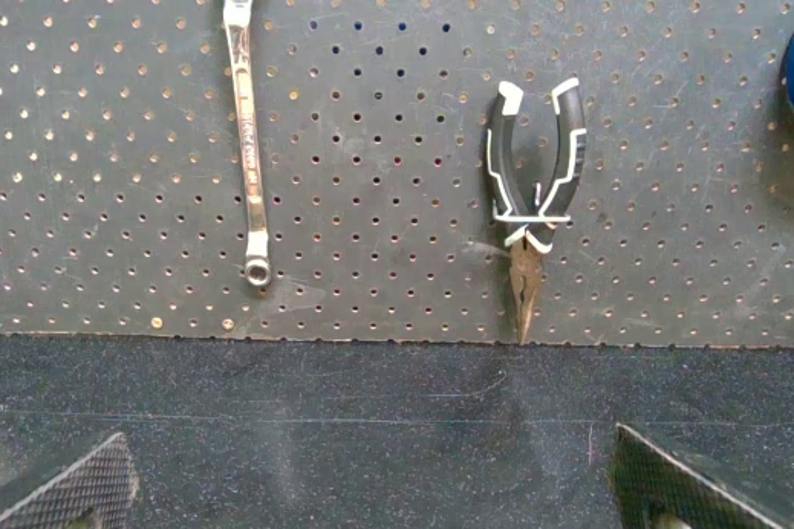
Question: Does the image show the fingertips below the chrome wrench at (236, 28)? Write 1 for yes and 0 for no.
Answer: 1

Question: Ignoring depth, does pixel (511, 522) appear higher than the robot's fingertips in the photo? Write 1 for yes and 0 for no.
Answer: 0

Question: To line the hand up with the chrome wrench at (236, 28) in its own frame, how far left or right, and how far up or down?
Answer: 8.4 centimetres to the left; 7.5 centimetres up

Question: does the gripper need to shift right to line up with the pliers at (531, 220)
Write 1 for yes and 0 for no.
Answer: 1

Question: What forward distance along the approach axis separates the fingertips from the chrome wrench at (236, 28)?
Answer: ~23.3 centimetres

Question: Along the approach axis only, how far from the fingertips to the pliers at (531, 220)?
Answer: ~21.2 centimetres

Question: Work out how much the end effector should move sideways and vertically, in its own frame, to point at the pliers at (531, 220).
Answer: 8.8 centimetres to the right; 2.7 centimetres down

